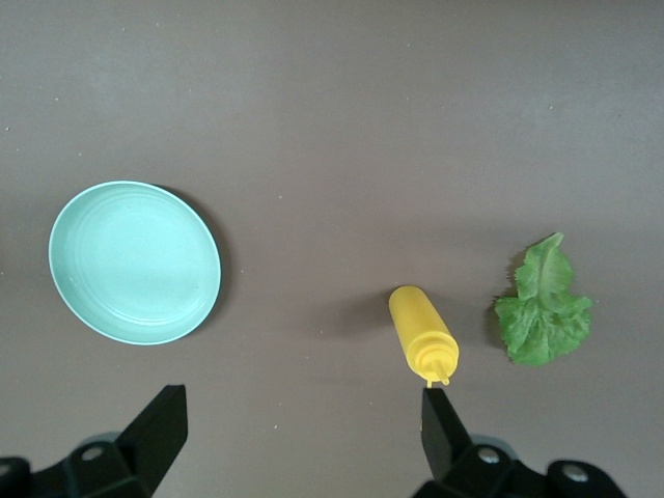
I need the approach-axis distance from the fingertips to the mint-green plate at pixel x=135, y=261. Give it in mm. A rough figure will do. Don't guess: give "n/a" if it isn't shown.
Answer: 323 millimetres
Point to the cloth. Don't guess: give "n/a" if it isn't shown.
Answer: n/a
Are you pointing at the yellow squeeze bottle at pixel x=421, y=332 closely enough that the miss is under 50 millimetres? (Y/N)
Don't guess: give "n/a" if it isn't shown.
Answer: N
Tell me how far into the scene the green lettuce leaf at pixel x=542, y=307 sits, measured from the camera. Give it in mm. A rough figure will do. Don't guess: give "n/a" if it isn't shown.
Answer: 484 millimetres
